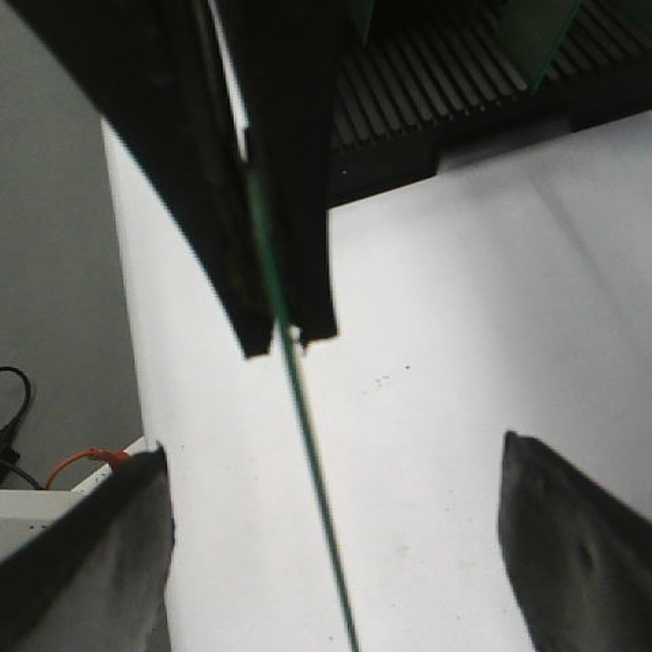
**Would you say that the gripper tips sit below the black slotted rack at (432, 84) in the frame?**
yes

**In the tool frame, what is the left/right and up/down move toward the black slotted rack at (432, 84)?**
0.060 meters right and 0.057 meters up

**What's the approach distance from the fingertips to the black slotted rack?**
0.317 meters

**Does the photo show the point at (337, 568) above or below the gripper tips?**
below

